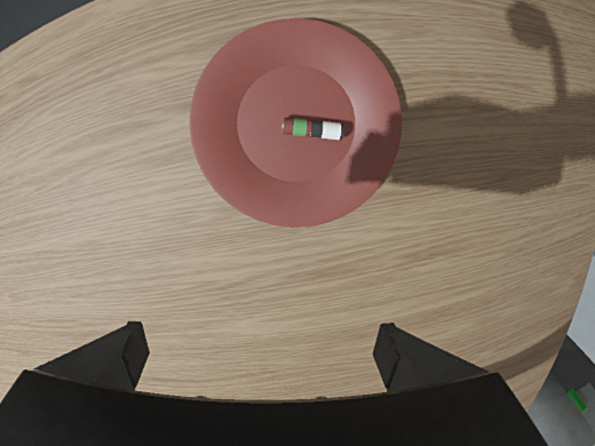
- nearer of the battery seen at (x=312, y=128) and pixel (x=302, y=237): The battery seen at (x=312, y=128).
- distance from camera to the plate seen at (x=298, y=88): 9.8 inches.
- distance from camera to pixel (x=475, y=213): 12.1 inches.
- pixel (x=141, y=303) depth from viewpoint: 12.6 inches.
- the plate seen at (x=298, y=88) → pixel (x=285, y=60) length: 1.0 inches.
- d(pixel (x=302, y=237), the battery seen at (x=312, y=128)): 4.1 inches.
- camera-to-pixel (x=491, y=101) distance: 10.5 inches.
